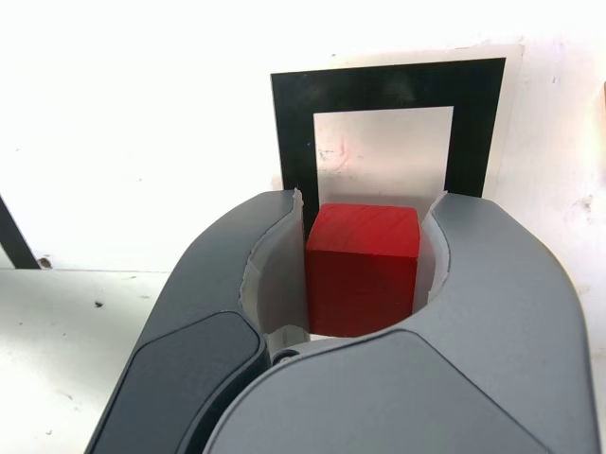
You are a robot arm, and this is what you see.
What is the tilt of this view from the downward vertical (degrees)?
31
